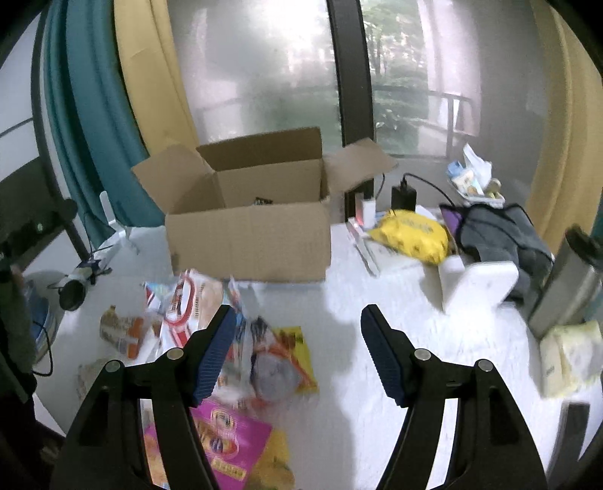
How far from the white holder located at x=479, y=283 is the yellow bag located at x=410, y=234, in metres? 0.150
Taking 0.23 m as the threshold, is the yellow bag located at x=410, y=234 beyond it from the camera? Yep
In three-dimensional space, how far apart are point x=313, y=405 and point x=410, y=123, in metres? 0.561
